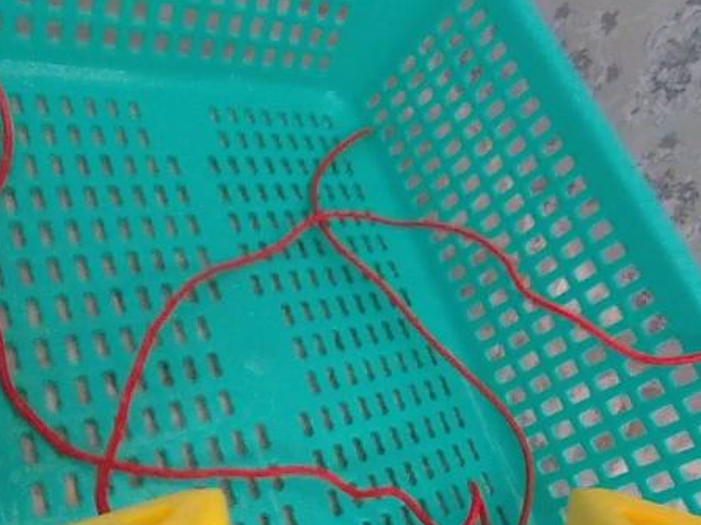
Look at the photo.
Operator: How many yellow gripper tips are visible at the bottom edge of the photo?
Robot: Two gripper tips
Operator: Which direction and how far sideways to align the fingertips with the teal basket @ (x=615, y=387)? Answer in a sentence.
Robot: The side-to-side move that centers the gripper on the teal basket @ (x=615, y=387) is 8.8 cm to the right.
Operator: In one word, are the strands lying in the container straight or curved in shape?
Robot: Curved
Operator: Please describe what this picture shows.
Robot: The picture shows thin red cord lying in loose, crossing lines inside a teal plastic basket with perforated sides and base, with yellow gripper tips at the bottom edge.
